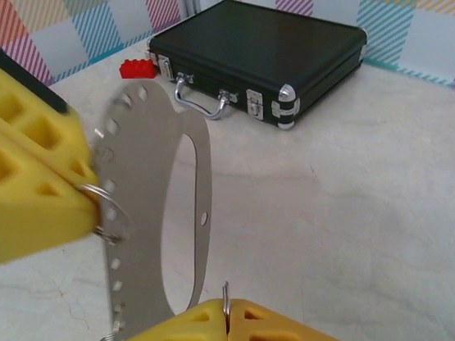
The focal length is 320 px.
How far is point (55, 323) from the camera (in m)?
0.304
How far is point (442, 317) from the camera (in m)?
0.268
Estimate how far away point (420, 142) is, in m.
0.402
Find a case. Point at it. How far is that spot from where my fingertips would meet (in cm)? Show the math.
Where the fingertips would meet: pixel (227, 319), depth ≈ 9.3 cm
Case: pixel (259, 49), depth ≈ 46.9 cm
Forward = object depth - fingertip depth = 46.9 - 9.3 = 37.6 cm
Right of the fingertips ≈ 5.3 cm
Down from the fingertips ≈ -25.2 cm
Distance = √(forward² + right² + down²) = √(37.6² + 5.3² + (-25.2)²) = 45.6 cm
